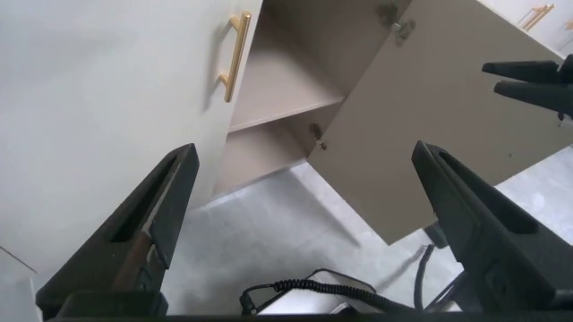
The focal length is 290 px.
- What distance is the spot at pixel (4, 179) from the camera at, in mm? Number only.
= 338
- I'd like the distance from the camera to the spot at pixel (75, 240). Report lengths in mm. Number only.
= 548
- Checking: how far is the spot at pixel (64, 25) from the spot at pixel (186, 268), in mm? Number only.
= 704
